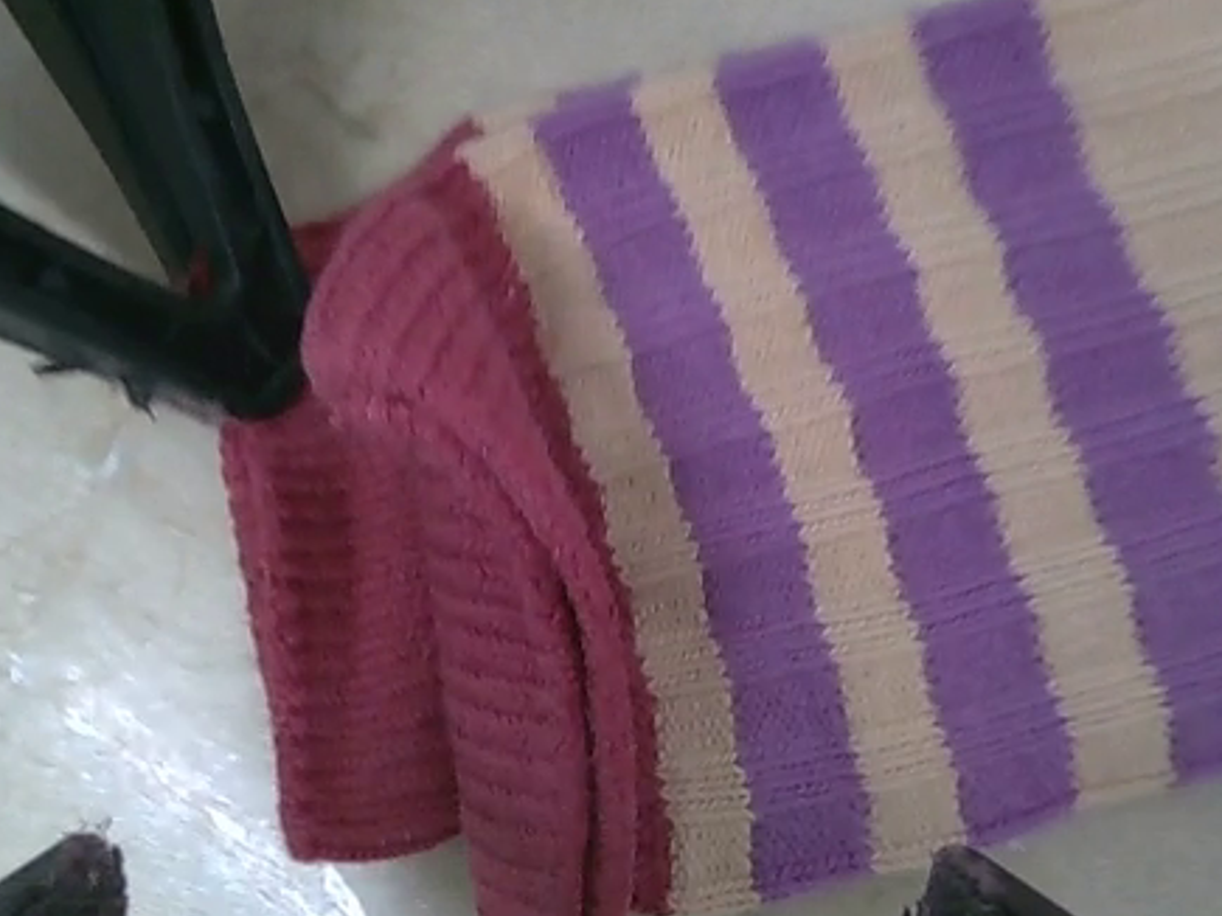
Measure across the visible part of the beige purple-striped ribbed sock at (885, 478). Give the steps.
Actual span ≈ 9.5 cm
Edges: (767, 50), (985, 838)
Apparent span = √((985 − 767)² + (838 − 50)²) = 818 px
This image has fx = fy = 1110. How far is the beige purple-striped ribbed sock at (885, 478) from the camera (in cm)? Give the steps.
Distance = focal length × actual span ÷ apparent span = 1110 × 9.5 ÷ 818 = 12.9 cm
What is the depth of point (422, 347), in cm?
10.5
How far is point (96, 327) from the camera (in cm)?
11.3
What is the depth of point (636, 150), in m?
0.132
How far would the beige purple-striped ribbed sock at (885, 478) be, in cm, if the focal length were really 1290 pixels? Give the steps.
Distance = focal length × actual span ÷ apparent span = 1290 × 9.5 ÷ 818 = 15.0 cm
